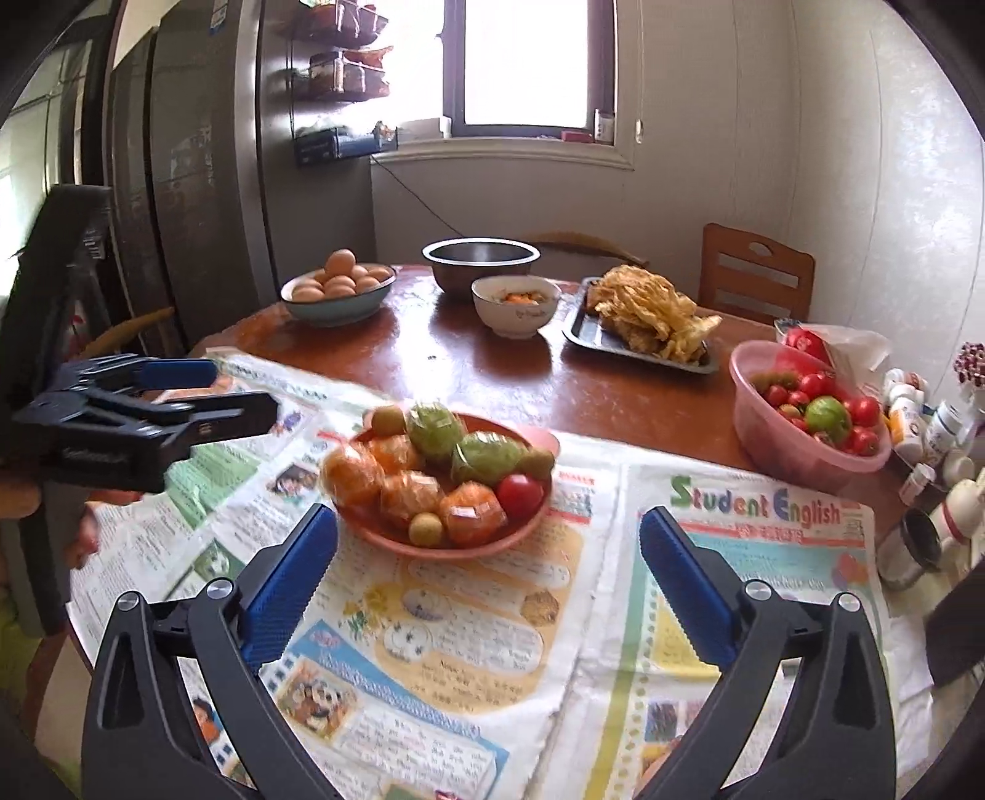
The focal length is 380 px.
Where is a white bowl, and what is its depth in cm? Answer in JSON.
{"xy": [511, 320], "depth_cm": 44.6}
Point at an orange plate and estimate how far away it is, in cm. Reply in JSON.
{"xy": [364, 520], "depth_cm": 23.0}
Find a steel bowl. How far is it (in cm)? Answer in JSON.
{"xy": [456, 271], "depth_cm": 53.3}
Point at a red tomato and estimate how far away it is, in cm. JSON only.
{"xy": [521, 495], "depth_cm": 23.4}
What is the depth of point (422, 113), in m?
1.07
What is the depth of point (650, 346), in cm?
44.2
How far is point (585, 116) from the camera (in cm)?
100.0
